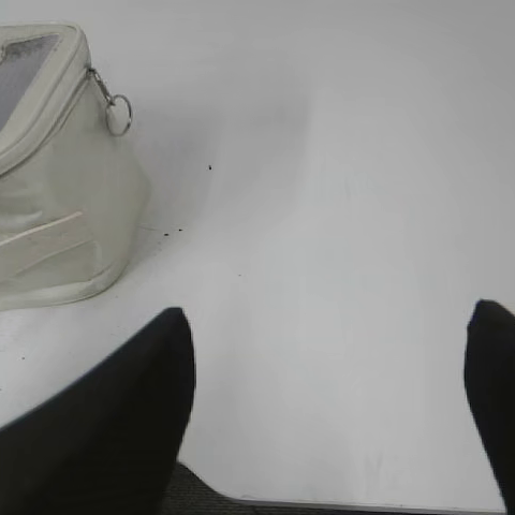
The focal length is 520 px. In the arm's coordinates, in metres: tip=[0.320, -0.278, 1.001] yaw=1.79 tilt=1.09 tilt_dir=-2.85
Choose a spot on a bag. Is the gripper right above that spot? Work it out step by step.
Bag: pixel (48, 205)
Going straight down, the gripper lands: below the picture
Error right in the picture ≈ -0.179 m
Error up in the picture ≈ 0.158 m
Picture right, in the arm's axes = (cos(yaw), sin(yaw)) = (cos(1.79), sin(1.79)) = (-0.217, 0.976)
Picture up, in the arm's axes = (-sin(yaw), cos(yaw)) = (-0.976, -0.217)
Move = error right · picture right + error up · picture up = -0.179 · (-0.217, 0.976) + 0.158 · (-0.976, -0.217) = (-0.115, -0.209) m
Target = tip + move = (0.320, -0.278) + (-0.115, -0.209) = (0.205, -0.487) m
Length of the move = √((-0.115)² + (-0.209)²) = 0.239 m
Lined up (within 0.02 m)? 0.239 ≥ 0.02, so no
